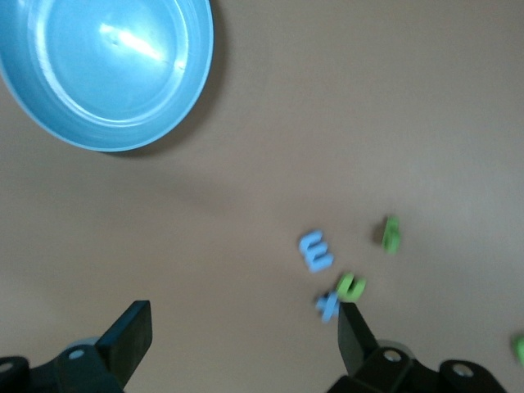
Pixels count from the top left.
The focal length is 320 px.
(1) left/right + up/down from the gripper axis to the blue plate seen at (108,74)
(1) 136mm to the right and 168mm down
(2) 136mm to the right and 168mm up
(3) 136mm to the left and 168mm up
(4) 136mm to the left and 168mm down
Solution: (3)
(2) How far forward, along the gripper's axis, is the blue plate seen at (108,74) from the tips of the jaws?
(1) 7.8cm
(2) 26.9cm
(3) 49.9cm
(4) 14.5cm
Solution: (4)
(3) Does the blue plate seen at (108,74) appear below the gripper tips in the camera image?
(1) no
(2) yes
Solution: (1)
